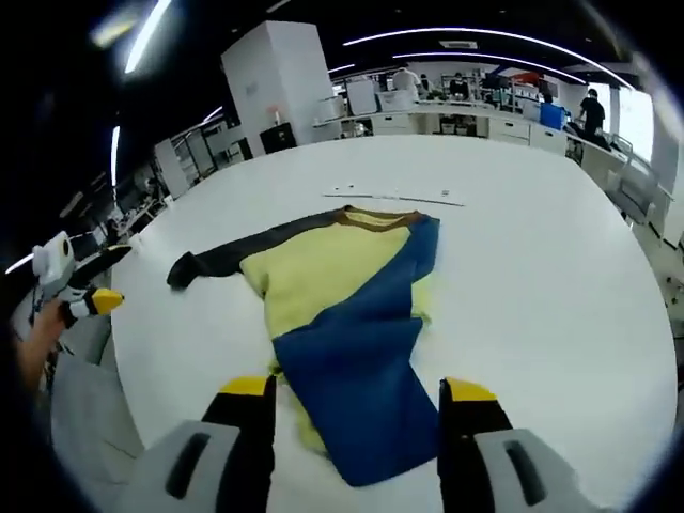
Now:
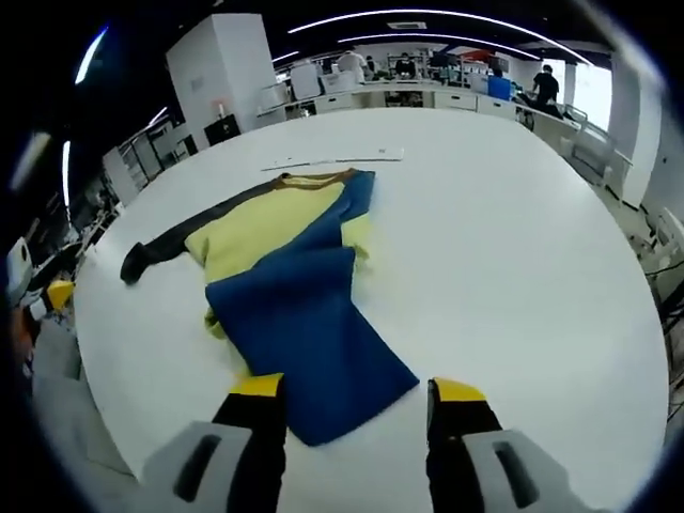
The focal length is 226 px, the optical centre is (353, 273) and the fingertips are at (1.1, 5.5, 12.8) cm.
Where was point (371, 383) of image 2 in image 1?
[416, 442]
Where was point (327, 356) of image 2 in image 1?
[384, 417]
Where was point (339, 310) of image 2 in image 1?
[400, 375]
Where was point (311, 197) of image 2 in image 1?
[376, 240]
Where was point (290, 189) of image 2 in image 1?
[353, 227]
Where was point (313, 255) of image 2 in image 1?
[384, 325]
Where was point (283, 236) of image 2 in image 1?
[348, 285]
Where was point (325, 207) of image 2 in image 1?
[391, 255]
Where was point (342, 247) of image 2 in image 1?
[411, 316]
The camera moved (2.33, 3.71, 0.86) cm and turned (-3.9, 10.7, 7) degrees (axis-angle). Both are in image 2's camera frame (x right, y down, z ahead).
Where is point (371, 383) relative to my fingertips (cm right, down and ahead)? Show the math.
In image 1: (416, 442)
Lens distortion: too large to triangulate
Estimated depth ~ 13.1 cm
Right of the camera ~ 1.2 cm
Down from the camera ~ 6.9 cm
Offset = (right, down, depth) - fingertips = (1.2, 6.9, 13.1) - (1.1, 5.5, 12.8) = (0.1, 1.4, 0.3) cm
Is that point where the fingertips would close? maybe
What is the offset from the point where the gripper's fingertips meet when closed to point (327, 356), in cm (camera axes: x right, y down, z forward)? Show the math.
In image 1: (384, 417)
Lens distortion: too large to triangulate
Estimated depth ~ 13.6 cm
Right of the camera ~ -1.6 cm
Down from the camera ~ 5.2 cm
Offset = (right, down, depth) - fingertips = (-1.6, 5.2, 13.6) - (1.1, 5.5, 12.8) = (-2.7, -0.3, 0.8) cm
Is that point where the fingertips would close? maybe
